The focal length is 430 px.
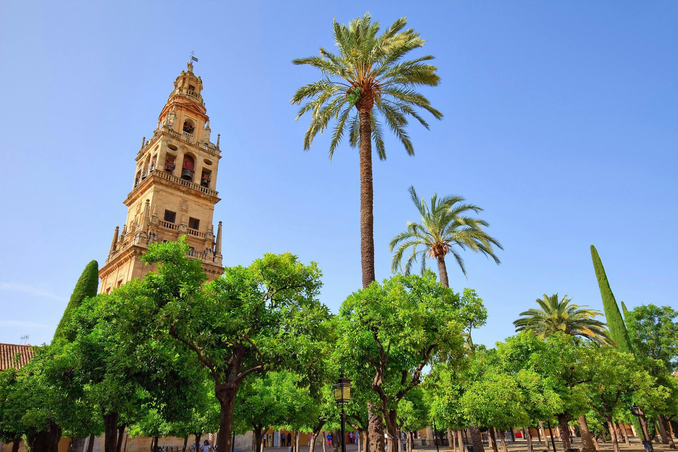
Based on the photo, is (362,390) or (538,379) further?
(538,379)

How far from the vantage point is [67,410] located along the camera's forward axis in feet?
60.0

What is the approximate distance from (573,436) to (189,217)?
233 ft

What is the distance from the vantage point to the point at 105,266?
37625 millimetres

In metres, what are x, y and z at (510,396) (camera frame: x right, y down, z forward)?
(9.44, 9.34, 23.42)

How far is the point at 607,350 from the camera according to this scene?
30.2 m

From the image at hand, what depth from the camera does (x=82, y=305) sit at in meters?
20.7

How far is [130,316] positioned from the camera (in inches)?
519

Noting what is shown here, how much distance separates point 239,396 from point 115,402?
5.13 metres

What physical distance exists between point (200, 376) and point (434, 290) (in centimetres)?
1019

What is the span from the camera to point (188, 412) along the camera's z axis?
17.0 meters

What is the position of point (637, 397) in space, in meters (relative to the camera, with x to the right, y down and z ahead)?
(21.58, 12.38, 30.78)

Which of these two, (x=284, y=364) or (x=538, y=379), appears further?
(x=538, y=379)

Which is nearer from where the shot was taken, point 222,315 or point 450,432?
point 222,315

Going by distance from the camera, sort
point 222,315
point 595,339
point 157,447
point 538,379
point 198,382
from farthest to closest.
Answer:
point 595,339 > point 157,447 > point 538,379 > point 198,382 > point 222,315

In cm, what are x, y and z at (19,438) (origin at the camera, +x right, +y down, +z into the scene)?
(-2015, 1344, 2692)

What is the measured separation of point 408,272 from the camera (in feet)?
94.8

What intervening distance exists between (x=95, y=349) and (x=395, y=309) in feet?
41.1

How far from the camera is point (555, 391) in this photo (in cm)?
2505

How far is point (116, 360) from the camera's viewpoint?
1625cm

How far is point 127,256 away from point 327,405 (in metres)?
22.5

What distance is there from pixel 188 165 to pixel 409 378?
3125 centimetres

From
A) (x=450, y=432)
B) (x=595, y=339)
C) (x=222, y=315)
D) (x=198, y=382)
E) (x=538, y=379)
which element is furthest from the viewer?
(x=450, y=432)
